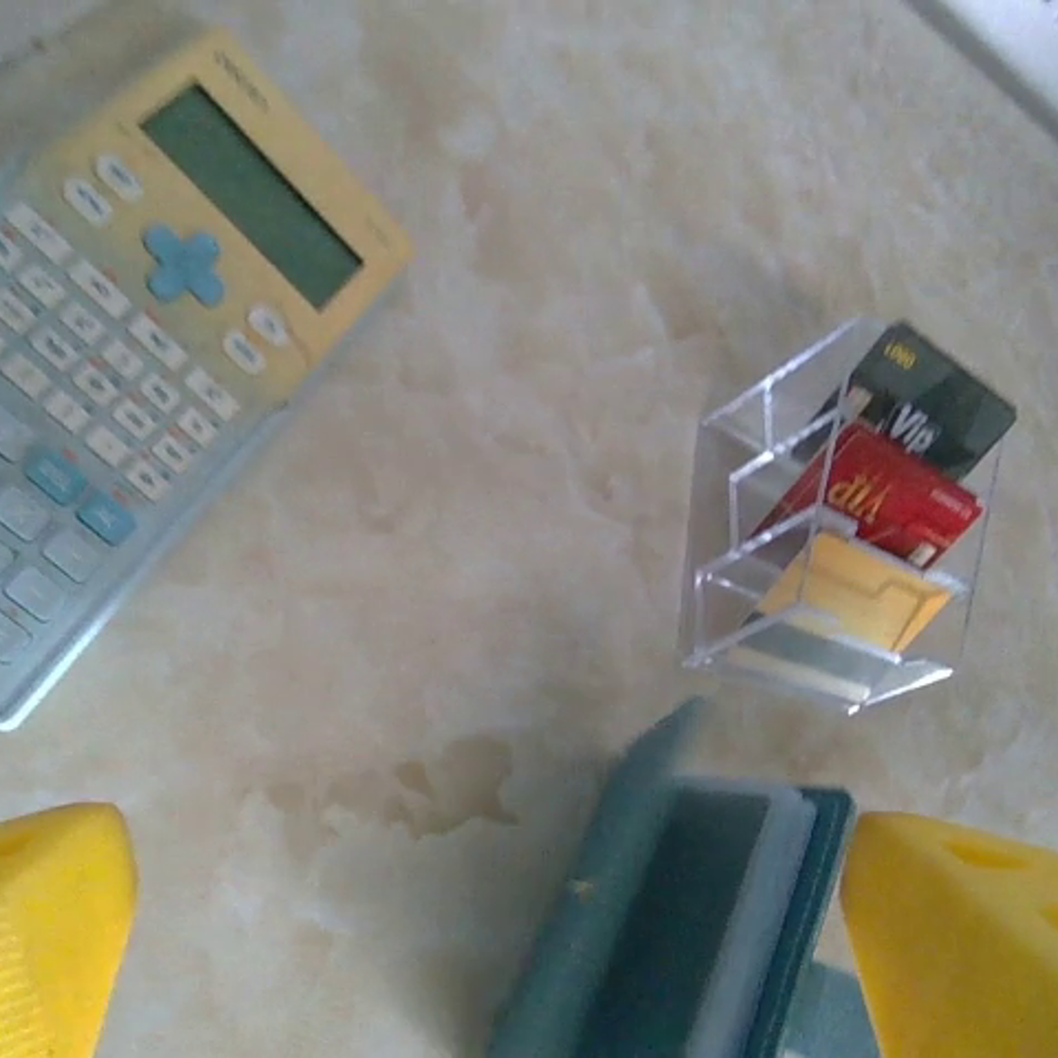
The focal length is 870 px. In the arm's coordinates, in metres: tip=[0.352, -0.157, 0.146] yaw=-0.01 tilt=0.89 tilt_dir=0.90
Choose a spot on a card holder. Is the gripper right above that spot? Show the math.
Card holder: pixel (673, 926)
Spot straight below the gripper: (136, 779)
Error right in the picture ≈ 0.113 m
Error up in the picture ≈ -0.035 m
Picture right, in the arm's axes = (cos(yaw), sin(yaw)) = (cos(-0.01), sin(-0.01)) = (1.000, -0.010)
Picture up, in the arm's axes = (-sin(yaw), cos(yaw)) = (0.010, 1.000)
Move = error right * picture right + error up * picture up = 0.113 * (1.000, -0.010) + (-0.035) * (0.010, 1.000) = (0.113, -0.036) m
Target = tip + move = (0.352, -0.157) + (0.113, -0.036) = (0.465, -0.193) m
Distance to move = sqrt(0.113^2 + (-0.036)^2) = 0.119 m
Lined up (within 0.02 m)? 0.119 >= 0.02, so no
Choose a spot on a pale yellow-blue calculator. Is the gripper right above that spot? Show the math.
Pale yellow-blue calculator: pixel (34, 373)
Spot straight below the gripper: (136, 779)
Error right in the picture ≈ -0.034 m
Error up in the picture ≈ 0.085 m
Picture right, in the arm's axes = (cos(yaw), sin(yaw)) = (cos(-0.01), sin(-0.01)) = (1.000, -0.010)
Picture up, in the arm's axes = (-sin(yaw), cos(yaw)) = (0.010, 1.000)
Move = error right * picture right + error up * picture up = -0.034 * (1.000, -0.010) + 0.085 * (0.010, 1.000) = (-0.033, 0.085) m
Target = tip + move = (0.352, -0.157) + (-0.033, 0.085) = (0.319, -0.072) m
Distance to move = sqrt((-0.033)^2 + 0.085^2) = 0.091 m
Lined up (within 0.02 m)? 0.091 >= 0.02, so no
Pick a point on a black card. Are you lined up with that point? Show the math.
Black card: pixel (937, 408)
Spot straight below the gripper: (136, 779)
Error right in the picture ≈ 0.249 m
Error up in the picture ≈ 0.125 m
Picture right, in the arm's axes = (cos(yaw), sin(yaw)) = (cos(-0.01), sin(-0.01)) = (1.000, -0.010)
Picture up, in the arm's axes = (-sin(yaw), cos(yaw)) = (0.010, 1.000)
Move = error right * picture right + error up * picture up = 0.249 * (1.000, -0.010) + 0.125 * (0.010, 1.000) = (0.250, 0.123) m
Target = tip + move = (0.352, -0.157) + (0.250, 0.123) = (0.602, -0.034) m
Distance to move = sqrt(0.250^2 + 0.123^2) = 0.279 m
Lined up (within 0.02 m)? 0.279 >= 0.02, so no
